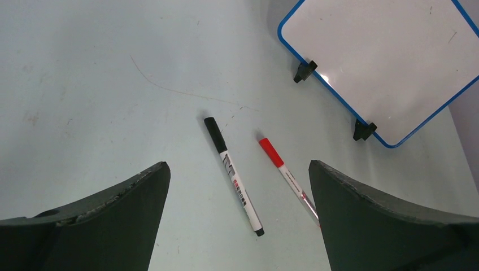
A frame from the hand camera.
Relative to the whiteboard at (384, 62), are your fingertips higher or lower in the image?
The fingertips are lower in the image.
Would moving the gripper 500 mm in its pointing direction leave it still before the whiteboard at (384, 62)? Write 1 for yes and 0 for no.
0
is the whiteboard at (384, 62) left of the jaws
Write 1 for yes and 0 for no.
0
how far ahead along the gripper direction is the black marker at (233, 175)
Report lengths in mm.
I'd say 59 mm.
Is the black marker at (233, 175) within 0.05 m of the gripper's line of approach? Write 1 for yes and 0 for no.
0
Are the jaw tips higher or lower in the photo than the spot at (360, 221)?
In the photo, the jaw tips appear higher than the spot at (360, 221).
